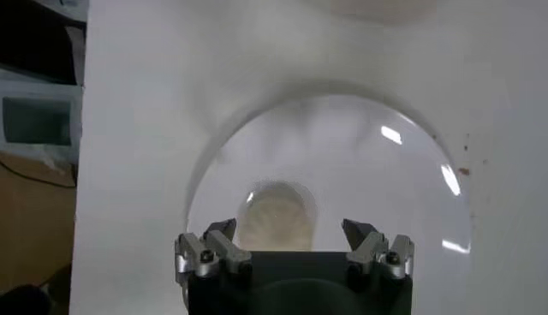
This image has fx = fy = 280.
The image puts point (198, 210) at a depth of twelve inches.
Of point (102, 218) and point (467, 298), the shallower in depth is point (102, 218).
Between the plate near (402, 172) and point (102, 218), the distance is thirteen inches.
